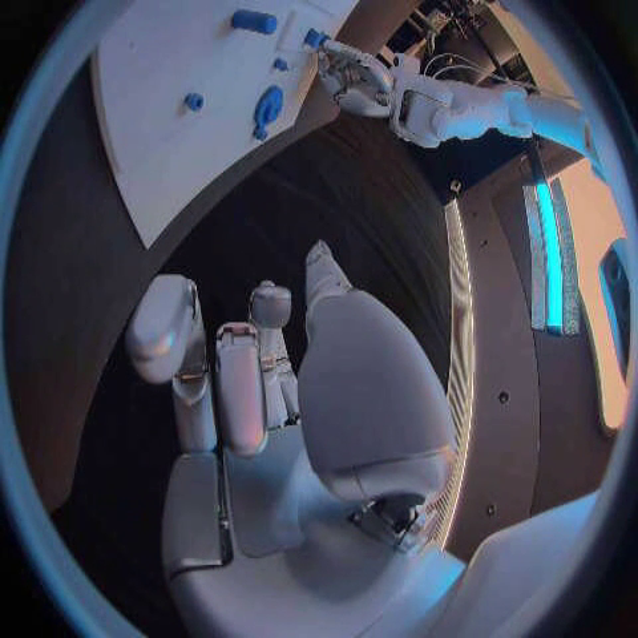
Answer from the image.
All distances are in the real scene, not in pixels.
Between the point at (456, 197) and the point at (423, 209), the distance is 1.3 meters.
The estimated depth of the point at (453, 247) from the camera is 1.7 meters.
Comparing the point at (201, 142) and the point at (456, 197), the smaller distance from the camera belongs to the point at (201, 142).
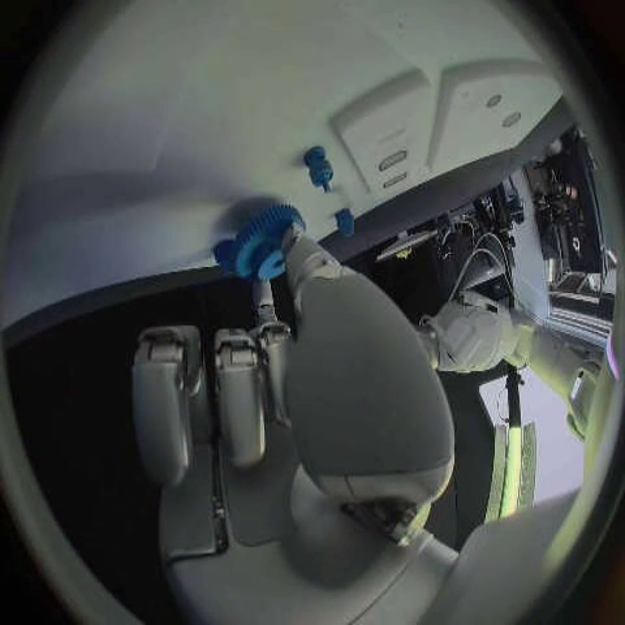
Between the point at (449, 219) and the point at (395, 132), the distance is 1.3 meters.
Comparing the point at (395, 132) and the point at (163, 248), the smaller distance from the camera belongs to the point at (395, 132).
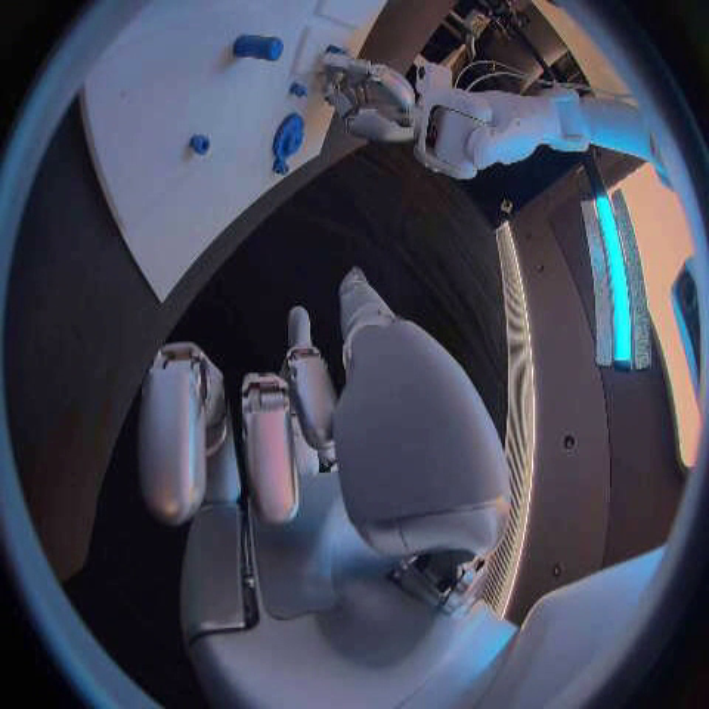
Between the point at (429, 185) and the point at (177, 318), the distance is 1.8 meters.
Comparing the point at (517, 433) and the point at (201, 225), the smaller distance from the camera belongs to the point at (201, 225).
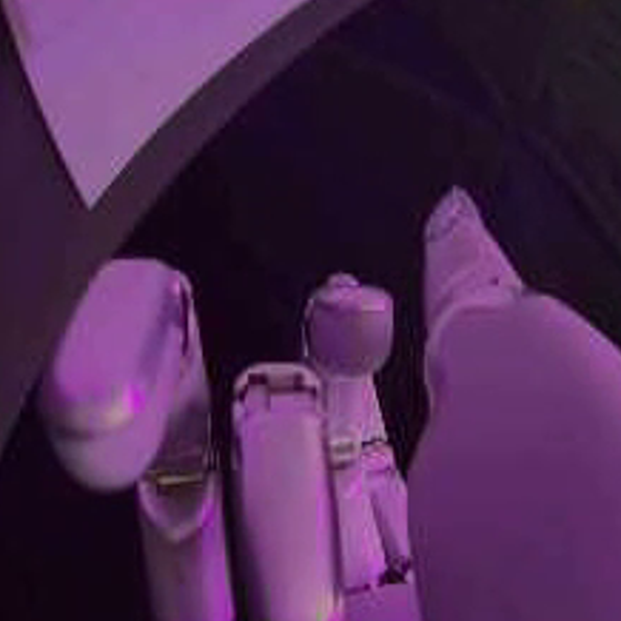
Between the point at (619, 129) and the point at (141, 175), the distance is 1.4 meters.
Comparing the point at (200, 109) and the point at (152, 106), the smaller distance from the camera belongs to the point at (152, 106).
